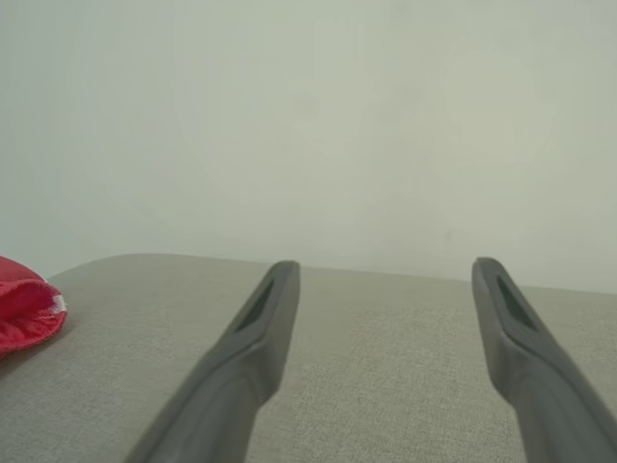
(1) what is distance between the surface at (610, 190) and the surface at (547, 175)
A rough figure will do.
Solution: 8 centimetres
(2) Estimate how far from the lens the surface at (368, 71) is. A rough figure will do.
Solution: 59 centimetres
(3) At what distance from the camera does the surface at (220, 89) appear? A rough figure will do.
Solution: 71 centimetres
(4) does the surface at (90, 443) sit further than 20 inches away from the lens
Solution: No
